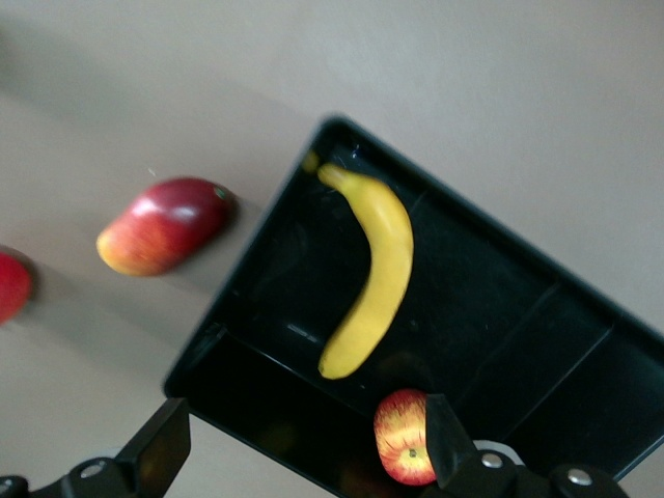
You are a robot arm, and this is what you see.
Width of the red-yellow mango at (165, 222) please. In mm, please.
62 millimetres
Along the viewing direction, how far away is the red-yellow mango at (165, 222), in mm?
309 millimetres
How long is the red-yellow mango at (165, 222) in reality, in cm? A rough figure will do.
12 centimetres
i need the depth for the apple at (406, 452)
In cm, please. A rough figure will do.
34 centimetres
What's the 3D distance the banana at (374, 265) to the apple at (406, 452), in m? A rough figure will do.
0.17 metres
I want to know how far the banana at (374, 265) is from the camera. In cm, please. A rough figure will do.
32 centimetres
